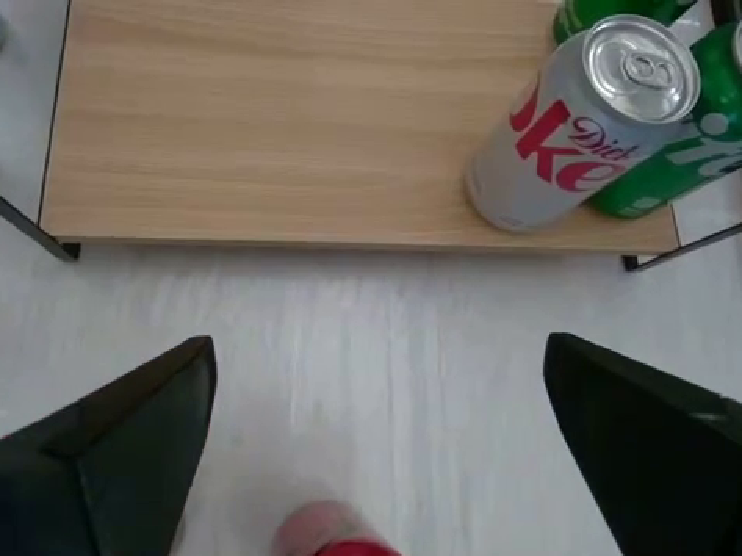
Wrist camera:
Query: After rotating the frame by 180°, which direction from the red can at column 324, row 534, right or left, would you look to find the silver cola can at column 606, row 102?
Result: left
Query: If a person described the silver cola can at column 606, row 102 as being to the left of the red can at column 324, row 534 here, did they get it right?
Result: no
